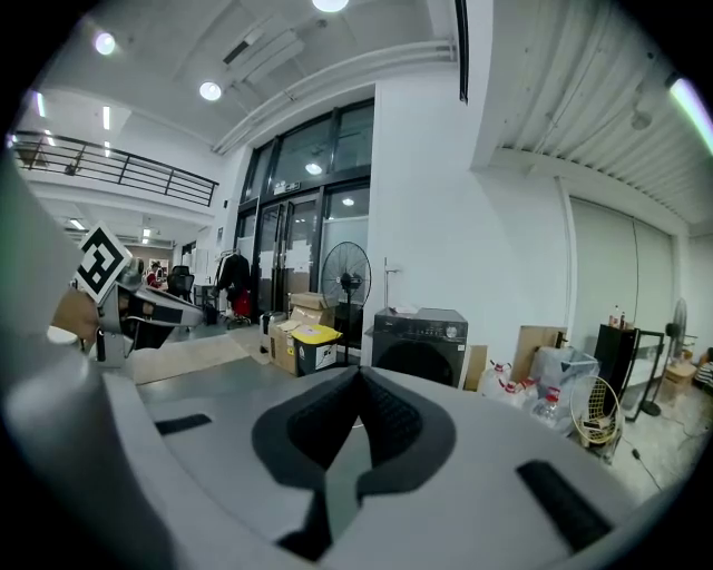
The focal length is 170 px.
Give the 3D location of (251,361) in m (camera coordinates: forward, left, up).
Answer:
(1.770, 1.336, -0.962)

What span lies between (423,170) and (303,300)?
85.01 inches

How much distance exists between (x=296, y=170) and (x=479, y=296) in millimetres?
3847

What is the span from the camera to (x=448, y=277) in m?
1.614

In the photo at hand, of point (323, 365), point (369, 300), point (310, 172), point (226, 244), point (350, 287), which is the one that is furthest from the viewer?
point (226, 244)

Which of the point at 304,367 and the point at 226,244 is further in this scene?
the point at 226,244

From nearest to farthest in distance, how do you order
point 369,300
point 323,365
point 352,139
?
point 323,365, point 369,300, point 352,139

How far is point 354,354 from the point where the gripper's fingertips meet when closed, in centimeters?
236.9

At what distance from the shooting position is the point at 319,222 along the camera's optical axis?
256.5cm

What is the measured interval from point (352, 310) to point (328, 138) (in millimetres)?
3305

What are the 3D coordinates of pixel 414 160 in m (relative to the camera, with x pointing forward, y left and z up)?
(1.728, -0.679, 1.498)

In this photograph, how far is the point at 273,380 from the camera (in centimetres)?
148.2

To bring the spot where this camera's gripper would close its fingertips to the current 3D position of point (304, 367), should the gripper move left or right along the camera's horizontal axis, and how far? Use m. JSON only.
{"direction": "left", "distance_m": 0.511}

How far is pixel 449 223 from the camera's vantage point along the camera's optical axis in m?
1.604

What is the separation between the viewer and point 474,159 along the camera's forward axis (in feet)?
4.398

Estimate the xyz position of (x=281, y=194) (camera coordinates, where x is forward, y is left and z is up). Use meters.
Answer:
(2.885, 1.515, 1.746)

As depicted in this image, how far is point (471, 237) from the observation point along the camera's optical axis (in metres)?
1.519

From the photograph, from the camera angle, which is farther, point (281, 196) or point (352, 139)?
point (281, 196)

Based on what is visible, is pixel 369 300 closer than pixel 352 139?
Yes

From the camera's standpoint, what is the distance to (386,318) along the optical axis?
1.089m

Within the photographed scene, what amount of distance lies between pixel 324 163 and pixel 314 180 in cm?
48.4

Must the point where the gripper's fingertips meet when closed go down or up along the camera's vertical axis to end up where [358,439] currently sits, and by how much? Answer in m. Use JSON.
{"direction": "down", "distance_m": 1.158}

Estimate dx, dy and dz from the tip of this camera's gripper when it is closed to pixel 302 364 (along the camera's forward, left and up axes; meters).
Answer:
(1.379, 0.538, -0.727)

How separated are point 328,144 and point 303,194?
1154 millimetres

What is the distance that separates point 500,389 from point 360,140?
3791 millimetres

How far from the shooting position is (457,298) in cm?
157.6

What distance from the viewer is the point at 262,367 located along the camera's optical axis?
1666 millimetres
